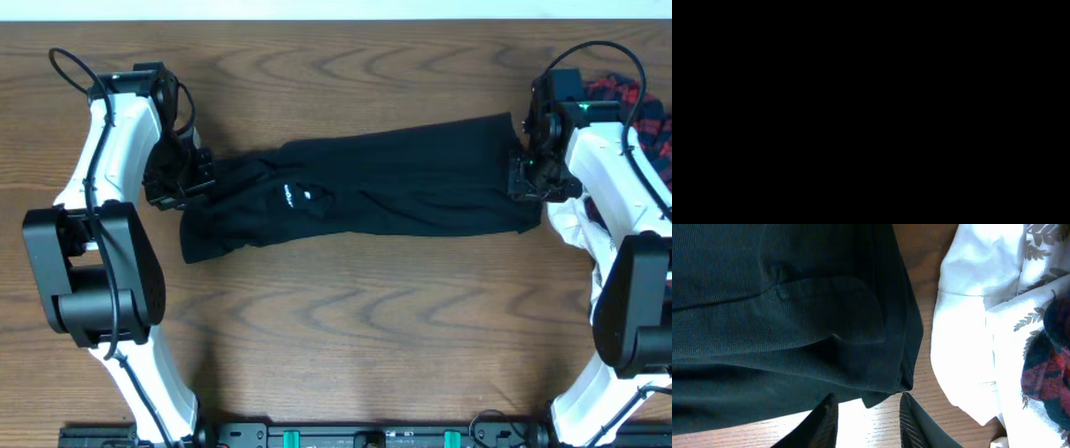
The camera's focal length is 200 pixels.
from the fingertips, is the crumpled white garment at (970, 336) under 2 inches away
no
